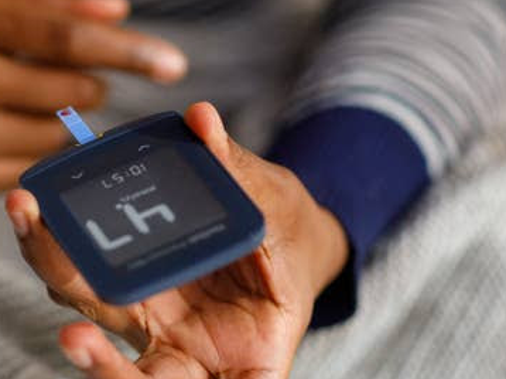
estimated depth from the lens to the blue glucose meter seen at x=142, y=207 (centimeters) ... 58.3
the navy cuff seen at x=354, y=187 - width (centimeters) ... 8.3
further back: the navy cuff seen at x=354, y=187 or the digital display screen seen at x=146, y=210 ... navy cuff
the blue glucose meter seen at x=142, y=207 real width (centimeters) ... 6.5
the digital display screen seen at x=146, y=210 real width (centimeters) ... 4.8
